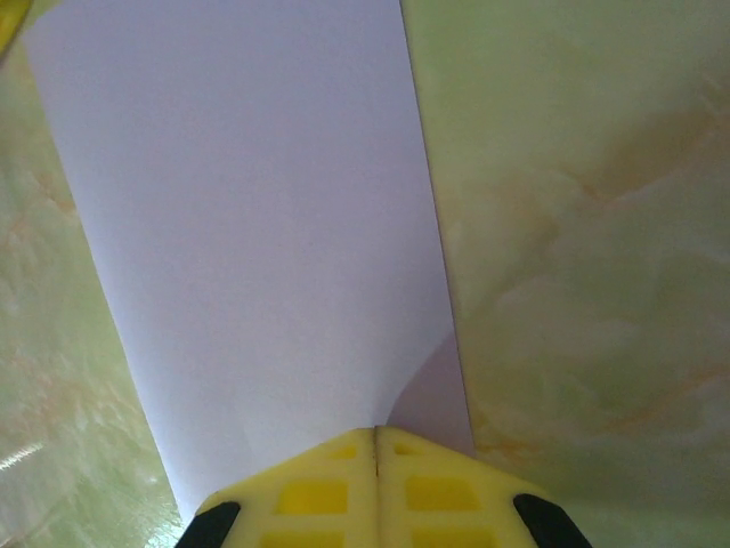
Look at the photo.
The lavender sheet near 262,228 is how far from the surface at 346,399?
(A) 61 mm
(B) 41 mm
B

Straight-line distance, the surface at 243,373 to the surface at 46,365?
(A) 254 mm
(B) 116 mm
B

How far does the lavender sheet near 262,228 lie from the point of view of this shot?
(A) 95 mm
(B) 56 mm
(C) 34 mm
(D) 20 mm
A

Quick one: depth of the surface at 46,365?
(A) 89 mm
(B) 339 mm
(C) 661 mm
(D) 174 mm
D

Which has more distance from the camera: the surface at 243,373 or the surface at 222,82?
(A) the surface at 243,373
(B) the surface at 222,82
A

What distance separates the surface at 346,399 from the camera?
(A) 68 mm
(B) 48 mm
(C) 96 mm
C

